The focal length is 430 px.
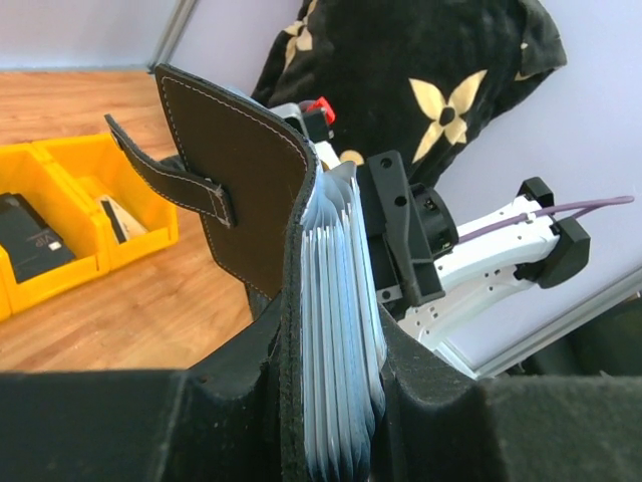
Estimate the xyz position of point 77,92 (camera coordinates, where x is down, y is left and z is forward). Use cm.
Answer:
(-26.1, 42.9, 77.6)

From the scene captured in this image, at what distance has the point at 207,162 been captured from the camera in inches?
6.67

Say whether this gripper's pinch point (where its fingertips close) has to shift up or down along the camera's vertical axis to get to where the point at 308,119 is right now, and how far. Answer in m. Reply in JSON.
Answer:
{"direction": "up", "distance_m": 0.105}

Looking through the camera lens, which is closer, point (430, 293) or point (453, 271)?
point (430, 293)

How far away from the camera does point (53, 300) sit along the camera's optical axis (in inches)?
20.35

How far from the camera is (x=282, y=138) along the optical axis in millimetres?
133

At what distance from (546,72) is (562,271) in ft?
1.22

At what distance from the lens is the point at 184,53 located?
38.92 inches

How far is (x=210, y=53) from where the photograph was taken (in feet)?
3.15

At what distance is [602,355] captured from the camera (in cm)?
223.8

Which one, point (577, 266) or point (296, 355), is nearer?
point (296, 355)

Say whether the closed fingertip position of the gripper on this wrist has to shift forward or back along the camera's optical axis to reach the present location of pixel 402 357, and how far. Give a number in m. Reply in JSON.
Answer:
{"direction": "back", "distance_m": 0.059}

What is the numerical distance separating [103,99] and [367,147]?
49.9cm

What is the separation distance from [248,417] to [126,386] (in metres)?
0.03

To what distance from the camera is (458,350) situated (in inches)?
38.20

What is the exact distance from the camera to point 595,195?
74.9 centimetres

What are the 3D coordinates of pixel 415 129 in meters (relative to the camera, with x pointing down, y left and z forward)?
(-0.176, -0.150, 0.679)

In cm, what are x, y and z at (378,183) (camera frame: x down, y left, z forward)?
(-3.7, -3.7, 27.6)

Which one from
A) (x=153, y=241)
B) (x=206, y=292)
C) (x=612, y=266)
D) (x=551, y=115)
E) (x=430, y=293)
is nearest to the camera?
(x=430, y=293)

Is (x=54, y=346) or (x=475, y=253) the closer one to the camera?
(x=475, y=253)

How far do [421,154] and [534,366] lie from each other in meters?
2.02

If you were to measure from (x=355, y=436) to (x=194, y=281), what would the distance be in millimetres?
621

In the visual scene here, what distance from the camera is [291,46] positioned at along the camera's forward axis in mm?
738

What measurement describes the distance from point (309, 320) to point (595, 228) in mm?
852

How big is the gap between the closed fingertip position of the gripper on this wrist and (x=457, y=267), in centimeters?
31.1

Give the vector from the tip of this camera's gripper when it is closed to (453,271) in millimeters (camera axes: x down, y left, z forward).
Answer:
(11, -129, 281)

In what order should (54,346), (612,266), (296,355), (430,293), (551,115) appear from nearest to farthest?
(296,355) → (430,293) → (54,346) → (551,115) → (612,266)
